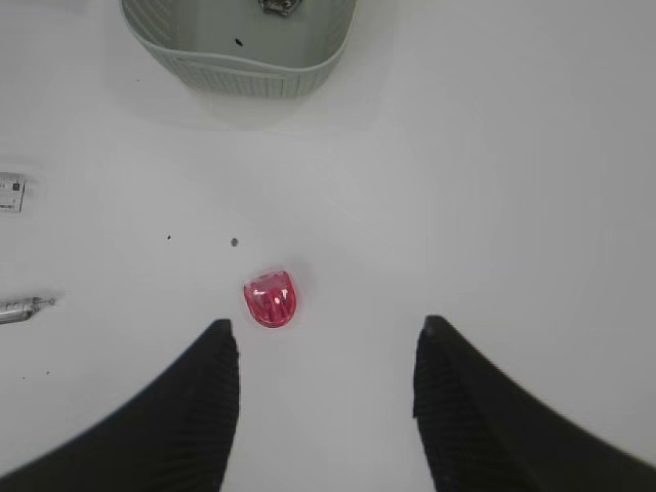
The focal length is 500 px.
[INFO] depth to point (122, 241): 39.1 cm.
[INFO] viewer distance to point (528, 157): 42.6 cm.
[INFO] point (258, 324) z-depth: 39.3 cm.
